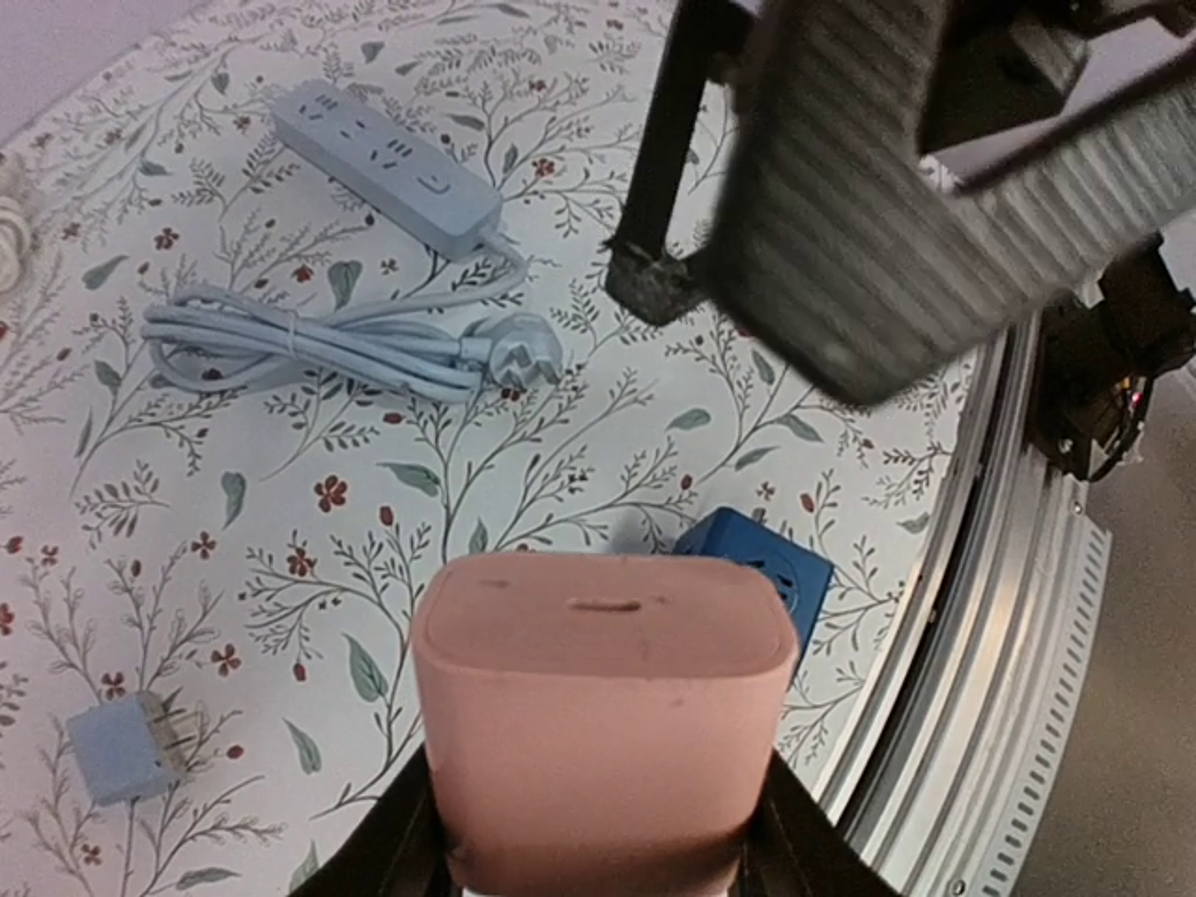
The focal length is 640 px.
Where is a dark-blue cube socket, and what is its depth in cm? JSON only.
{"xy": [733, 537], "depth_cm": 25.1}
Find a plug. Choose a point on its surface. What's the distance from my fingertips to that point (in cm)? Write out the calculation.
Where the fingertips would meet: at (594, 768), depth ≈ 9.3 cm
Plug: at (526, 346), depth ≈ 29.5 cm
Ahead = object depth - fingertip depth = 29.5 - 9.3 = 20.2 cm
Right of the fingertips ≈ -3.1 cm
Down from the fingertips ≈ -9.6 cm
Straight-line distance = √(ahead² + right² + down²) = √(20.2² + (-3.1)² + (-9.6)²) = 22.6 cm
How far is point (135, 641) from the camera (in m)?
0.234
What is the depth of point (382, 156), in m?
0.330
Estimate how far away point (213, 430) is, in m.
0.280
